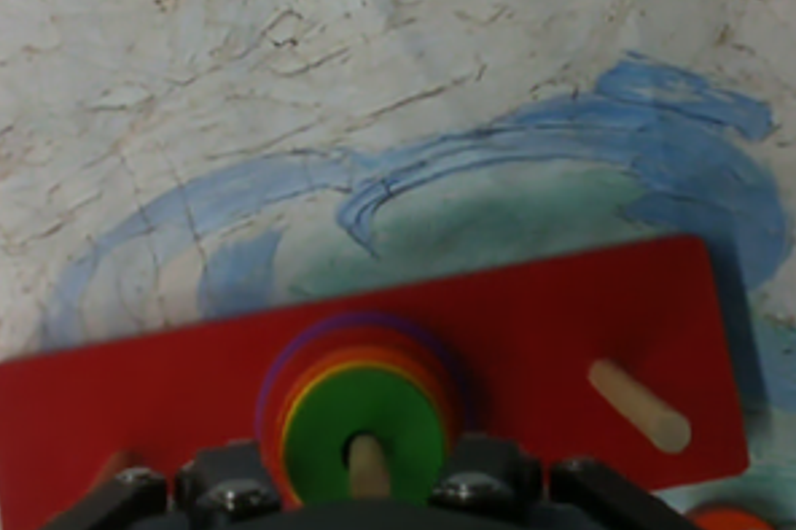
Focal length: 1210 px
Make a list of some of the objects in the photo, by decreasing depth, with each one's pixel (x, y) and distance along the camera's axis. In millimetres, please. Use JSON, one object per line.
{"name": "orange ring", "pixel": [434, 386], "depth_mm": 272}
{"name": "green ring", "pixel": [377, 402], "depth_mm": 260}

